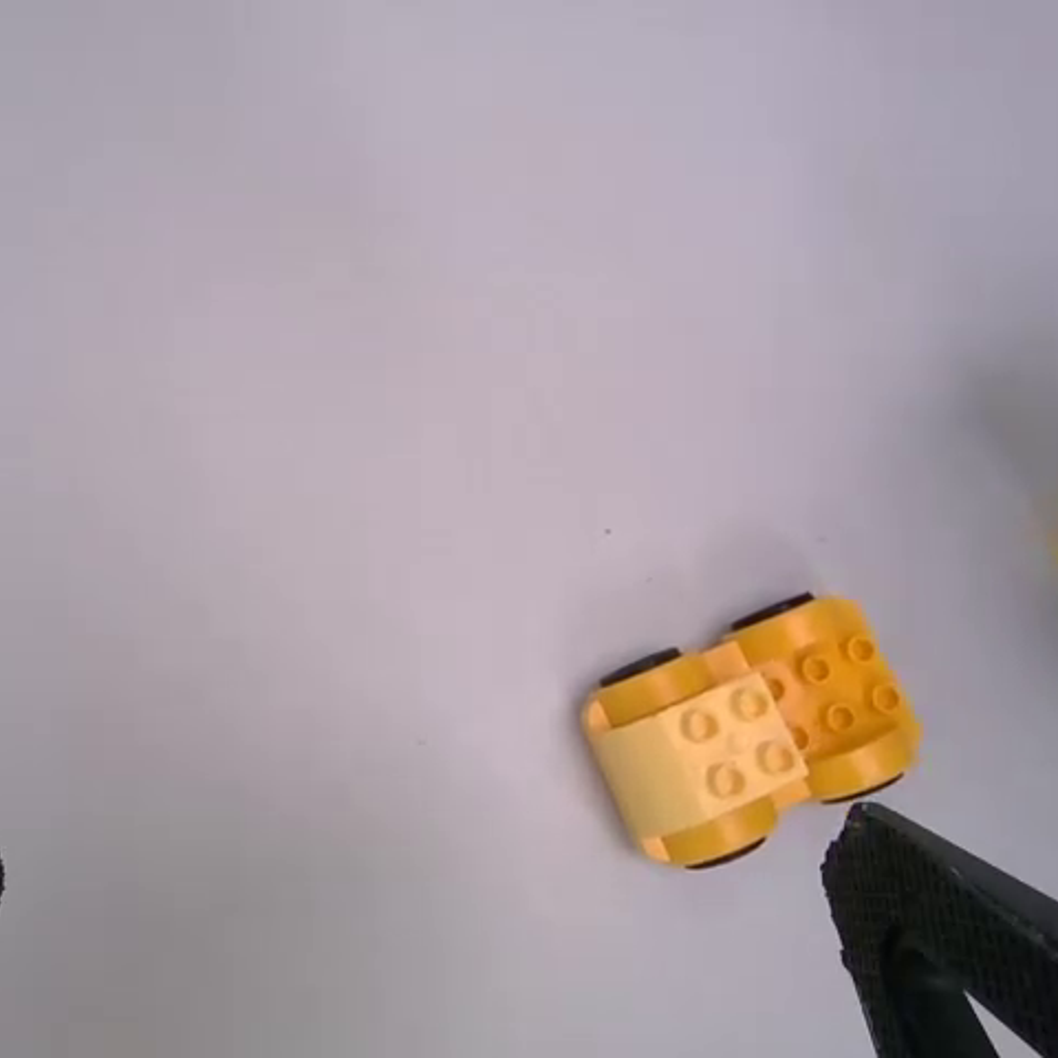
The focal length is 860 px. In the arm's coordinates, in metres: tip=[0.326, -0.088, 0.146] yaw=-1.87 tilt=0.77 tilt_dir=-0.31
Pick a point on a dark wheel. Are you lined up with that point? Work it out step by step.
Dark wheel: at (799, 600)
Spot straight below the gripper: (400, 831)
Gap right in the picture ≈ 0.126 m
Gap up in the picture ≈ 0.069 m
Picture right, in the arm's axes = (cos(yaw), sin(yaw)) = (cos(-1.87), sin(-1.87)) = (-0.295, -0.956)
Picture up, in the arm's axes = (-sin(yaw), cos(yaw)) = (0.956, -0.295)
Move = gap right · picture right + gap up · picture up = 0.126 · (-0.295, -0.956) + 0.069 · (0.956, -0.295) = (0.029, -0.141) m
Goal = tip + move = (0.326, -0.088) + (0.029, -0.141) = (0.355, -0.229) m
Length of the move = √(0.029² + (-0.141)²) = 0.144 m
Lined up (within 0.02 m)? 0.144 ≥ 0.02, so no
